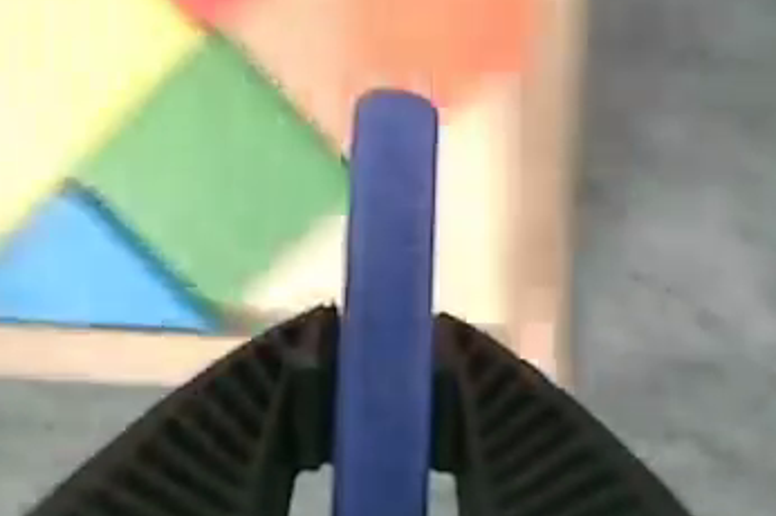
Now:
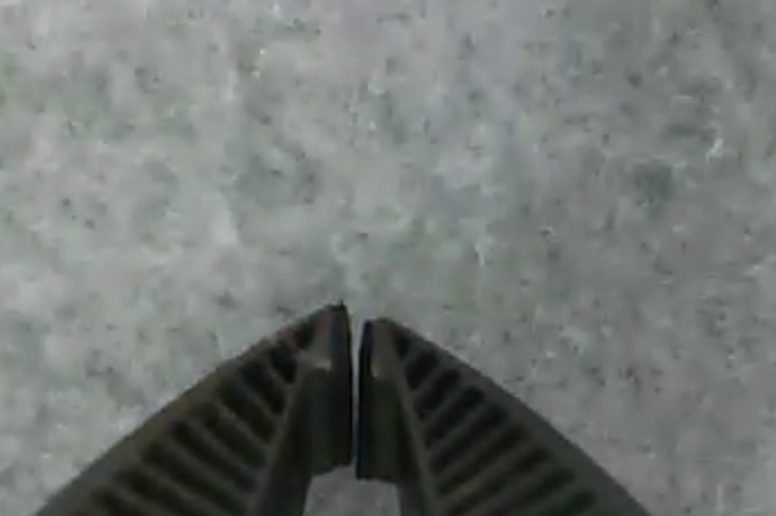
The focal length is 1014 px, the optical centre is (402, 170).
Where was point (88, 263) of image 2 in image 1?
hidden
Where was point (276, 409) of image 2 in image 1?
on the gripper
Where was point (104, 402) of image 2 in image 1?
out of view
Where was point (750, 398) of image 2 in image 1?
out of view
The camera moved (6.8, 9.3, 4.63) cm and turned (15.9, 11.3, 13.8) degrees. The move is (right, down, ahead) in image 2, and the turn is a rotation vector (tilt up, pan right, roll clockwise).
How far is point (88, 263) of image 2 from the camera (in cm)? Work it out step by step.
Same point in image 1: hidden, so can't triangulate
Estimated depth ~ 14.0 cm
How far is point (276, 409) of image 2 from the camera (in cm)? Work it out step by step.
Same point in image 1: it moves with the camera, so can't triangulate
Estimated depth ~ 11.4 cm
